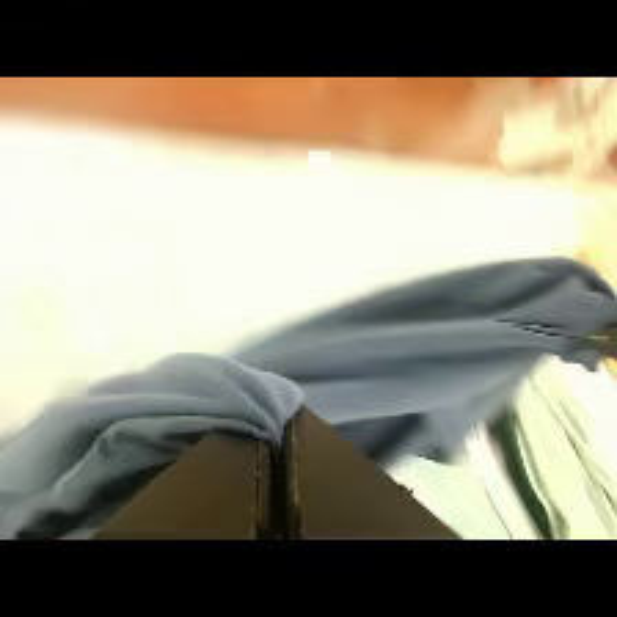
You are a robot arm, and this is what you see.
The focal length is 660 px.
Measured from the camera, point <290, 161> is 96 cm away.
Point <114, 213> sits 69 cm from the camera.
From where the picture was taken, point <276, 155> is about 94 cm away.
The distance between the lens and point <183, 191> is 78 cm.
Comparing point <45, 163> with point <282, 260>, the nearer to the camera is point <45, 163>.
